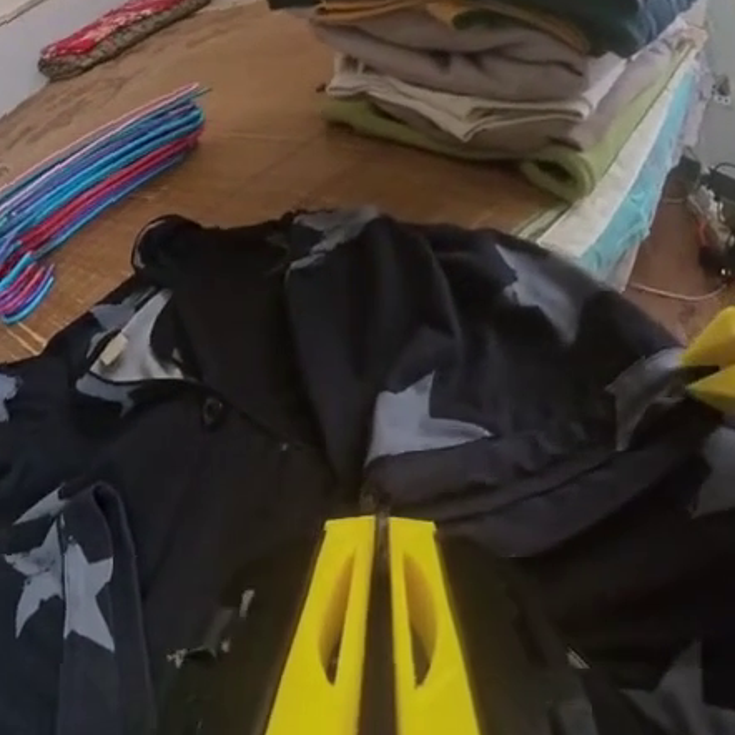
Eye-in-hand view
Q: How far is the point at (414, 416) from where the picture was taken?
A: Its depth is about 9.6 in.
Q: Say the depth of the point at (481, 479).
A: I'd estimate 8.5 in.
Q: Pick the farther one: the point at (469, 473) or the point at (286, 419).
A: The point at (286, 419) lies farther out.
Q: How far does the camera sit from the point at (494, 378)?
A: 10.2 in, roughly.
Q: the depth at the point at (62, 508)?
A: Estimated at 9.4 in.
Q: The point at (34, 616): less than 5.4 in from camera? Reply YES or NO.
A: NO
